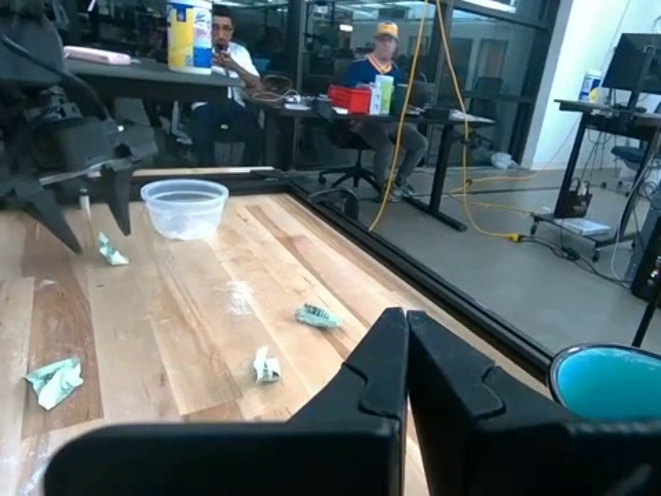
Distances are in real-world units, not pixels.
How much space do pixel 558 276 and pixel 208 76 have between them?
2349 mm

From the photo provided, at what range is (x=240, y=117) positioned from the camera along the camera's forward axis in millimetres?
2852

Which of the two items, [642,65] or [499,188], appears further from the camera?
[499,188]

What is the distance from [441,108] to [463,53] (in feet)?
4.652

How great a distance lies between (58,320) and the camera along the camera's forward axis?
40.7cm

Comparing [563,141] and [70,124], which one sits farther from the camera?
[563,141]

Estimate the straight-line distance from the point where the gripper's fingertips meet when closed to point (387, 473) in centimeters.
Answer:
7.4

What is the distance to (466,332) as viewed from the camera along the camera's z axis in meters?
0.432

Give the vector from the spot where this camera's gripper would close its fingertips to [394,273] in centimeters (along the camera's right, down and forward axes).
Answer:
(5.9, 1.2, 43.5)

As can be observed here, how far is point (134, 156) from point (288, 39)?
3184mm

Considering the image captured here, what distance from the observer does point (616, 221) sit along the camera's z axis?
333.4cm

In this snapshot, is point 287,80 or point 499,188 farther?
point 499,188

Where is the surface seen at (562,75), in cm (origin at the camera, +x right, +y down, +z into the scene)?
(232.2, -173.2, 424.9)

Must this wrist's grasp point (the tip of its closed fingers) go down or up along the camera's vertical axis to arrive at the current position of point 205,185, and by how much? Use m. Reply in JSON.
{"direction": "up", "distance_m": 0.105}

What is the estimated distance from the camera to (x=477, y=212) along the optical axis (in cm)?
356.6

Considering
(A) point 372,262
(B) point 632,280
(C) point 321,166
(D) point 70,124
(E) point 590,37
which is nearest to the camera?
(D) point 70,124

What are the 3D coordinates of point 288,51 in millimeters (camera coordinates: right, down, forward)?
(-304, -1454, 3331)

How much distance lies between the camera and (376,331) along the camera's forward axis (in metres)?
0.091

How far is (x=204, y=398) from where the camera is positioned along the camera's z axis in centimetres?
32.8

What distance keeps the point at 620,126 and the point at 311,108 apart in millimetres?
1999

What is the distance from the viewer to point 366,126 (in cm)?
285.0

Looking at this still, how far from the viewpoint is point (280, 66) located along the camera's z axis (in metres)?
3.354

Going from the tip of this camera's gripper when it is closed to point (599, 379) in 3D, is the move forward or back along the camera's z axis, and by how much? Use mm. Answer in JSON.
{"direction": "forward", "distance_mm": 129}

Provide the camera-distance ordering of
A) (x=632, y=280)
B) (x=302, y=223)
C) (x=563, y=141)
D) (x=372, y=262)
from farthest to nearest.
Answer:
(x=563, y=141)
(x=632, y=280)
(x=302, y=223)
(x=372, y=262)

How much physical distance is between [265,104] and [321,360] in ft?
7.891

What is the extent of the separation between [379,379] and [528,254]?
318.0 centimetres

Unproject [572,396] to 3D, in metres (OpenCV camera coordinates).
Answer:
(0.128, 0.079, 0.225)
